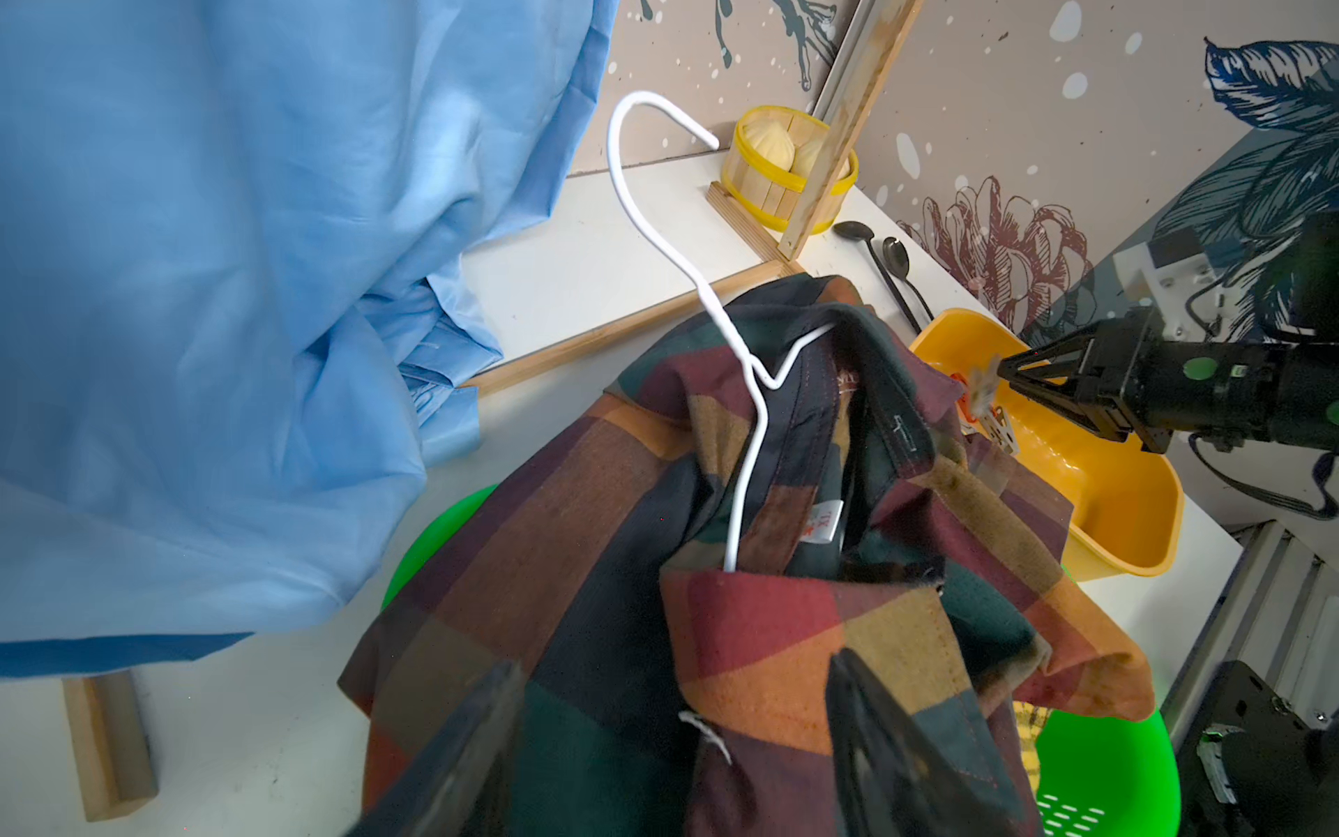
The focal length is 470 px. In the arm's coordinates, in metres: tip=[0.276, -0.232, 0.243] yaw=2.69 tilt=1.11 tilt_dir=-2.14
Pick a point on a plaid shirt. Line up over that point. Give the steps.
Plaid shirt: pixel (579, 582)
Going straight down, the gripper lands at: (615, 715)
Gap right in the picture ≈ -0.016 m
Gap up in the picture ≈ 0.039 m
Picture right, in the arm's axes = (cos(yaw), sin(yaw)) = (cos(2.69), sin(2.69)) = (-0.900, 0.436)
Picture up, in the arm's axes = (-sin(yaw), cos(yaw)) = (-0.436, -0.900)
Move = gap right × picture right + gap up × picture up = -0.016 × (-0.900, 0.436) + 0.039 × (-0.436, -0.900) = (-0.003, -0.042) m
Target = tip + move = (0.276, -0.232) + (-0.003, -0.042) = (0.273, -0.274) m
Length of the move = √((-0.003)² + (-0.042)²) = 0.042 m
Lined up before the move (within 0.02 m)? 0.042 ≥ 0.02, so no
